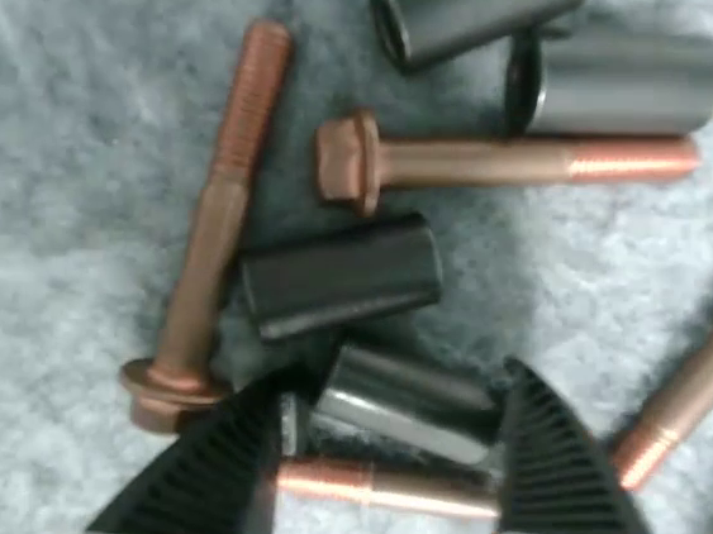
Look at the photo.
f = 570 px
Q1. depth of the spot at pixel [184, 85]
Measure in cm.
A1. 9.7 centimeters

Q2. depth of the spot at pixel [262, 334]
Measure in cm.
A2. 9.8 centimeters

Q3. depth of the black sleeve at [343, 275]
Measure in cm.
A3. 9.7 centimeters

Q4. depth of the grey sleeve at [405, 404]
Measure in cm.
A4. 10.5 centimeters

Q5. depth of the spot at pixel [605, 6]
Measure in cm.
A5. 10.0 centimeters

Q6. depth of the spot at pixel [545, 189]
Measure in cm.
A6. 10.5 centimeters

